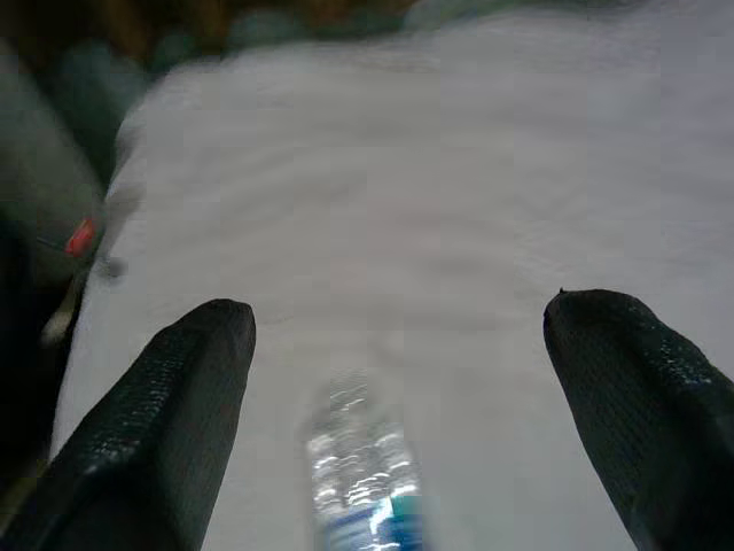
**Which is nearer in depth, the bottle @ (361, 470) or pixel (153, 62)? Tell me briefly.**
Going with the bottle @ (361, 470).

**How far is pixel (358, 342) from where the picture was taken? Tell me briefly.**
That's 38.8 centimeters.

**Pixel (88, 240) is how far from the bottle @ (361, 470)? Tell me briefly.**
~41.0 centimeters

